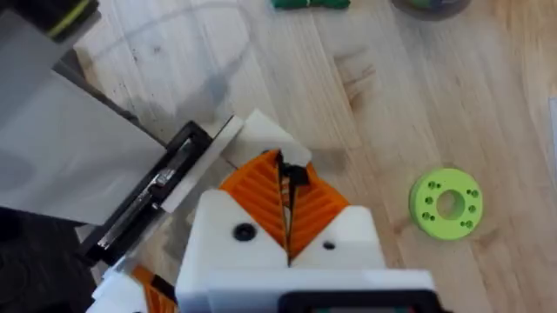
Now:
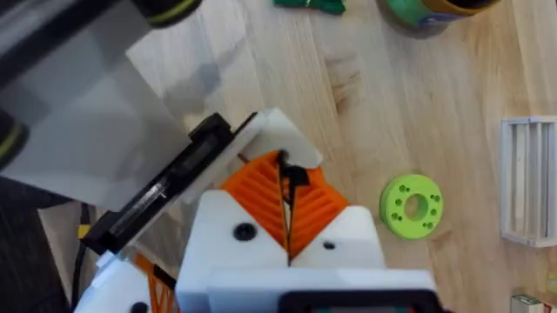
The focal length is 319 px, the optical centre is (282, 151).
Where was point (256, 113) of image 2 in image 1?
[232, 117]
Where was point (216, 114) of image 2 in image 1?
[191, 122]
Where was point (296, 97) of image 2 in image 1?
[306, 99]
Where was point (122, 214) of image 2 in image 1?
[108, 227]
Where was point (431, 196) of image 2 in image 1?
[467, 191]
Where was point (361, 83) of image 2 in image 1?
[376, 76]
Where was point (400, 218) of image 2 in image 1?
[433, 218]
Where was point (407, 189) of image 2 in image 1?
[438, 185]
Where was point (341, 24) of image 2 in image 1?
[348, 18]
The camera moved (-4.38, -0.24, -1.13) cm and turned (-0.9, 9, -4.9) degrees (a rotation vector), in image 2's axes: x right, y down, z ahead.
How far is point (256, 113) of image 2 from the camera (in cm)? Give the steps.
Match in image 1: (232, 117)
Lens distortion: small
Corrected for the turn = (232, 117) rotated by (0.9, -9, 4.9) degrees = (182, 104)
Parallax in x = 182 - 256 = -74 px
Pixels from centre = 182 - 282 = -100 px
Depth = (focal length * move right - pixels from centre * move ahead) / parallax = (319 * (-4.38) - (-100) * (-1.13)) / (-74) = (-1397.22 - 113) / (-74) = -1510.22 / (-74) = 20.4 cm
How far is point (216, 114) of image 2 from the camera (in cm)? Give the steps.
Match in image 1: (191, 122)
Lens distortion: small
Corrected for the turn = (191, 122) rotated by (0.9, -9, 4.9) degrees = (137, 105)
Parallax in x = 137 - 216 = -79 px
Pixels from centre = 137 - 282 = -145 px
Depth = (focal length * move right - pixels from centre * move ahead) / parallax = (319 * (-4.38) - (-145) * (-1.13)) / (-79) = (-1397.22 - 163.85) / (-79) = -1561.07 / (-79) = 19.8 cm
